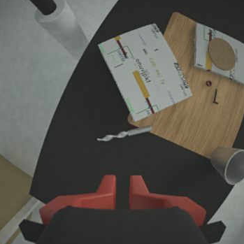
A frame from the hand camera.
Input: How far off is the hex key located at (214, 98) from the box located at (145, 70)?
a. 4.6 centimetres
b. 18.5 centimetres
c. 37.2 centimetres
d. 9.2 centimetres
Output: b.
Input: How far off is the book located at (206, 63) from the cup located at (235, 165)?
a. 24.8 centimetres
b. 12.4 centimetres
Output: a.
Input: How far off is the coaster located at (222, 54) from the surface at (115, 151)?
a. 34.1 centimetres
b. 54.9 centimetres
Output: a.
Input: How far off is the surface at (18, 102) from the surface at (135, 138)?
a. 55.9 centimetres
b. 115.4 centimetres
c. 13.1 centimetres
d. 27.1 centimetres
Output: b.
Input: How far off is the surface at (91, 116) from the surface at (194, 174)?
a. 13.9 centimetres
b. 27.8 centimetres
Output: b.
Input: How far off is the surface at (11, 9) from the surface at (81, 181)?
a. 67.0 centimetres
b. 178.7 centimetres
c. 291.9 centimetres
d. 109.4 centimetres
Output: b.
